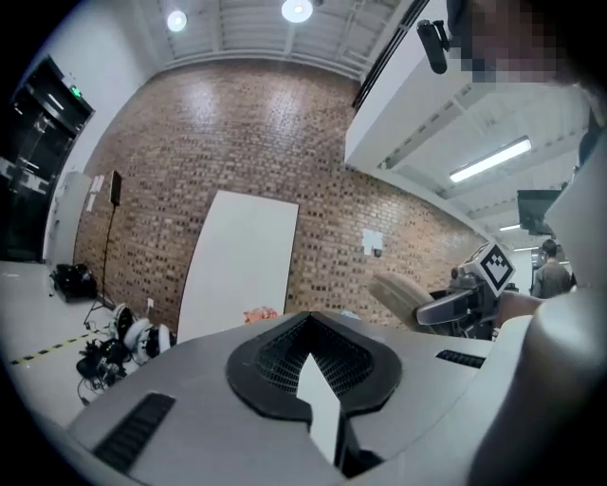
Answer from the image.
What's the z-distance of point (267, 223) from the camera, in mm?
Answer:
That's 1319mm.
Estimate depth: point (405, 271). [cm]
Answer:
It's roughly 166.5cm from the lens.
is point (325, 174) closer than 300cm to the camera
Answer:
yes
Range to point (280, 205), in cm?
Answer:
Estimated at 140.5cm.
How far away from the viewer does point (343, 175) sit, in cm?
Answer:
165.1cm from the camera.
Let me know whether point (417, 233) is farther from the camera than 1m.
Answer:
yes
